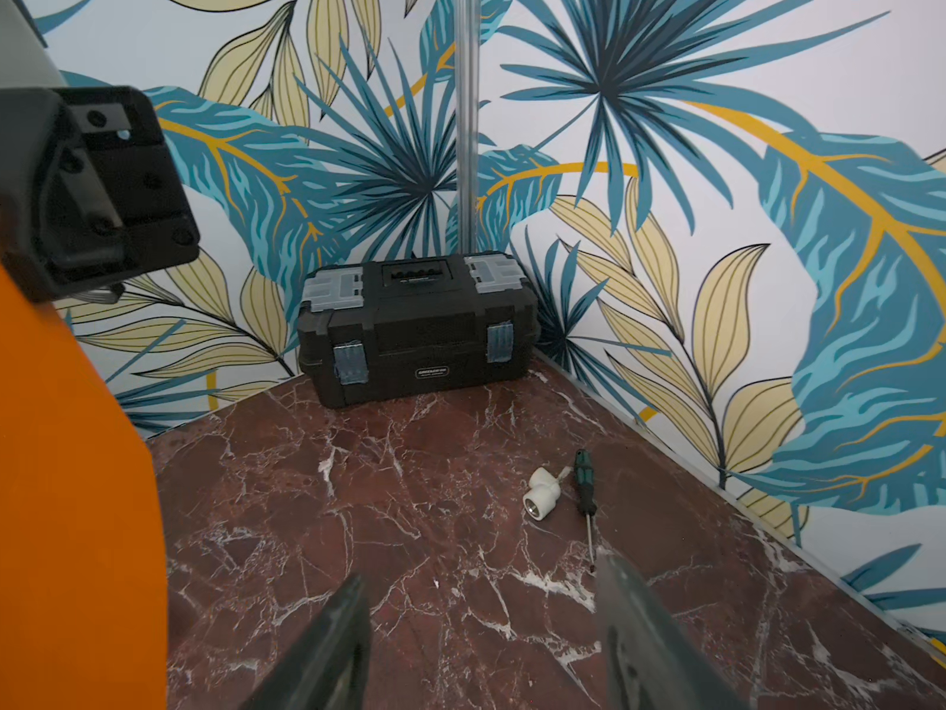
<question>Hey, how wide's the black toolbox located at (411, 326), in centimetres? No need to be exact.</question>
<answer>About 24 centimetres across.</answer>
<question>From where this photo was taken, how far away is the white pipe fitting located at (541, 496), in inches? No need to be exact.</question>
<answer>I'd say 22 inches.</answer>
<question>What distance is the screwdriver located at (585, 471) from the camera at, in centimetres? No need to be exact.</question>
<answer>The screwdriver located at (585, 471) sits about 61 centimetres away.</answer>
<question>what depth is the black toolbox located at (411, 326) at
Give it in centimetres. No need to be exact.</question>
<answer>It's roughly 66 centimetres from the lens.</answer>
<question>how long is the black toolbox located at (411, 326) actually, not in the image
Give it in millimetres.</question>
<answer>I make the black toolbox located at (411, 326) about 391 millimetres.</answer>
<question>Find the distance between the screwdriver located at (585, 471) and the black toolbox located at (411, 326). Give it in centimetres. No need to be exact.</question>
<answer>Around 35 centimetres.</answer>
